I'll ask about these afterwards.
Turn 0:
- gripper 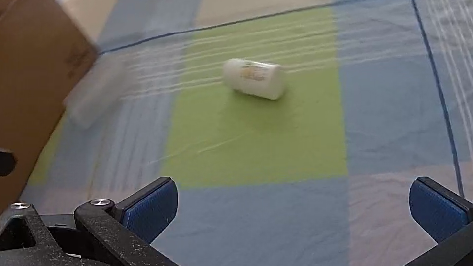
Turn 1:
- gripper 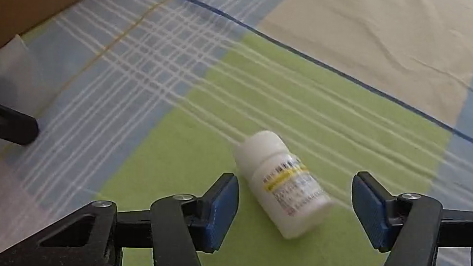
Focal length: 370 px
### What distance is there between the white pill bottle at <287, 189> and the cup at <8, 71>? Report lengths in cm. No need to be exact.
around 17 centimetres

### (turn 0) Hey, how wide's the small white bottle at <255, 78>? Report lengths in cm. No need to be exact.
around 3 centimetres

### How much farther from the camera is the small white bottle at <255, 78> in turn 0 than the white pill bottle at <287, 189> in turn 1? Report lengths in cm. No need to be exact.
13 centimetres

